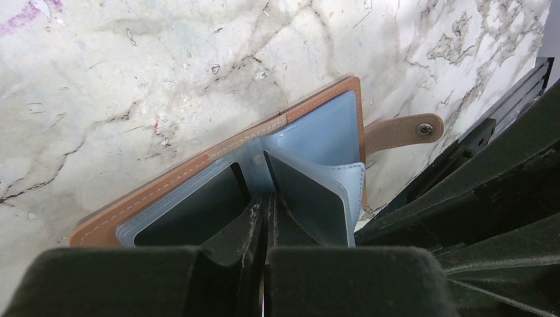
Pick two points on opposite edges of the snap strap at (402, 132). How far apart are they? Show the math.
Actual size: about 1.9 cm
Edges: (399, 118), (406, 145)
Size in pixels = sqrt((406 - 399)^2 + (145 - 118)^2) = 28 px
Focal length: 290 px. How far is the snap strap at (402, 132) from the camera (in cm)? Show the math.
Distance = focal length * actual size / size in pixels = 290 * 1.9 / 28 = 19.7 cm
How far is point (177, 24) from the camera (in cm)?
10.3
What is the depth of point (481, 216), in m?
0.12
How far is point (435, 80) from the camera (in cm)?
24.3
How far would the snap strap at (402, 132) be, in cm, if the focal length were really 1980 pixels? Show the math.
Distance = focal length * actual size / size in pixels = 1980 * 1.9 / 28 = 134.4 cm
